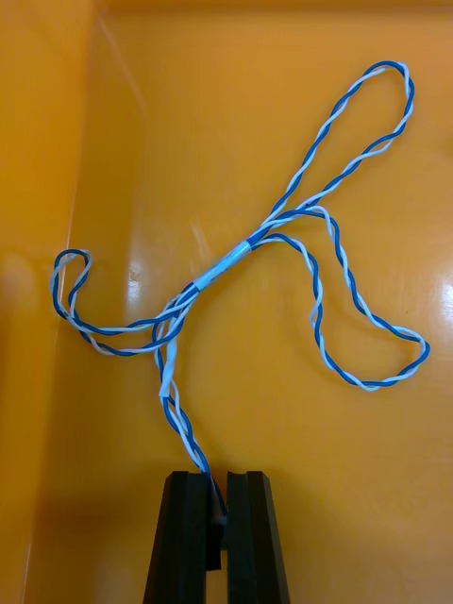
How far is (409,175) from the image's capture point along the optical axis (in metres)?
0.11

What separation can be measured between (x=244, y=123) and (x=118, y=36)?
0.180 feet

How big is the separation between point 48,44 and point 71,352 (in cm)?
9.0

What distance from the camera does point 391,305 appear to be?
108 millimetres

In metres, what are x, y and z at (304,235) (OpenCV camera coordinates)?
(0.026, -0.020, 0.113)

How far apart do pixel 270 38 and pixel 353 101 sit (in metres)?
0.04

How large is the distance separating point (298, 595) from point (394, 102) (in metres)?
0.15

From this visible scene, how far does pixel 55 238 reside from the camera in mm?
113

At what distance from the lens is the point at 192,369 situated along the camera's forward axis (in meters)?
0.11

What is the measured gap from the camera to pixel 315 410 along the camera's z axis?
107mm

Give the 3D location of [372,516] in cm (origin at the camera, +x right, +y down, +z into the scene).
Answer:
(4.3, 6.0, 10.3)

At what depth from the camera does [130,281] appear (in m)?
0.12

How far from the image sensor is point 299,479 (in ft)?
0.35

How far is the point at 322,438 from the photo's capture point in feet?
0.35

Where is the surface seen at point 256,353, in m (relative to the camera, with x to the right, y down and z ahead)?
(0.011, 0.015, 0.111)

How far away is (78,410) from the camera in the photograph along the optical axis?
0.374ft

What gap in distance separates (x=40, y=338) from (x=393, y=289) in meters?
0.10

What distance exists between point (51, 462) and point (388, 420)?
101mm
